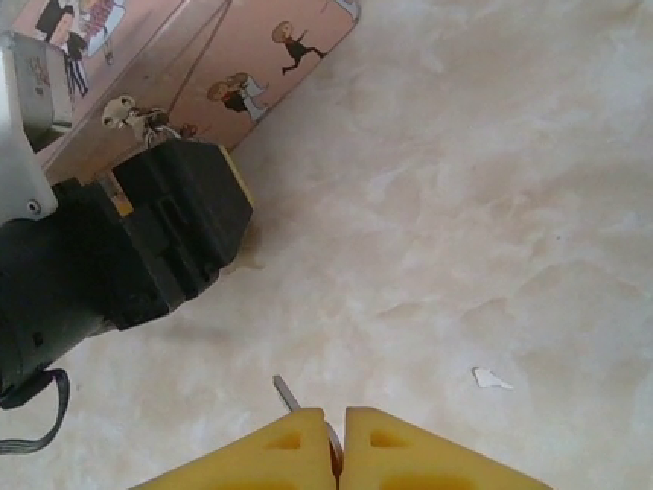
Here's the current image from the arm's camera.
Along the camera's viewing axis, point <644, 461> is 19 cm out.
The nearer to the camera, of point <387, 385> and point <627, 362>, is point <627, 362>.
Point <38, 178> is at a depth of 23 cm.
